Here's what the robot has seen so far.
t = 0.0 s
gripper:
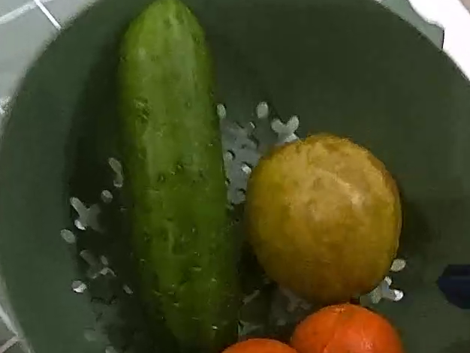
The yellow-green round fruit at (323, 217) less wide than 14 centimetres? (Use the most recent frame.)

yes

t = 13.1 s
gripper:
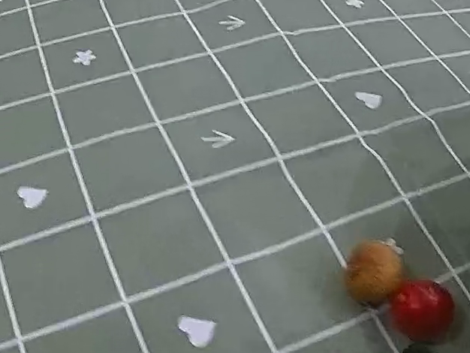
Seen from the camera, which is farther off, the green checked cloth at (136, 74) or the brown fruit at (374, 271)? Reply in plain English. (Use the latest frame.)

The green checked cloth sits farther back.

